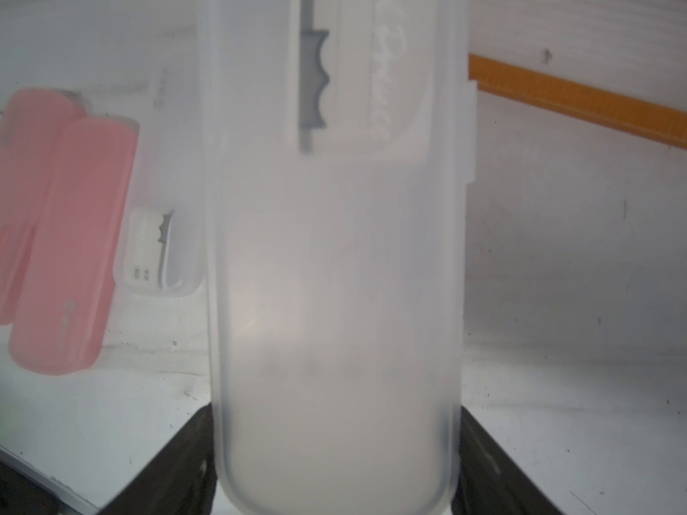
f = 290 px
Query: Measure how far the spot at (88, 50) and the spot at (603, 322) are from each other. Report lengths in cm. Return JSON.
Result: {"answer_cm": 52.6}
Query: Give the 3D distance separating the spot at (122, 293) and the spot at (132, 174). Report lengths in cm. Return JSON.
Result: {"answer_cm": 10.4}
Query: Estimate, in the real 3D scene, the distance from the spot at (532, 251) to the spot at (448, 413). Report lengths in cm. Return JSON.
Result: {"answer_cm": 19.9}
Query: whether the spot at (88, 50) is farther from the viewer than the spot at (165, 396)
Return JSON.
Result: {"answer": true}
Query: Find the depth of the spot at (448, 413). Report lengths in cm. Return JSON.
Result: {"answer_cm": 8.2}
